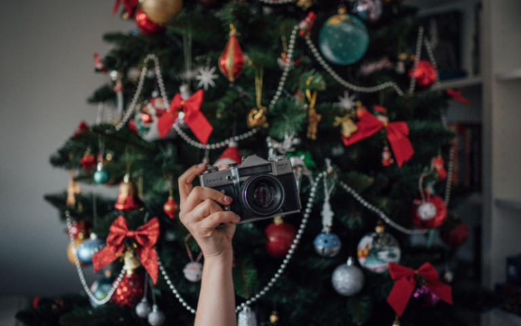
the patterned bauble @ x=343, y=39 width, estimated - 9.3cm
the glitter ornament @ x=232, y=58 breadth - 4.1cm
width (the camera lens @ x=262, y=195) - 5.8cm
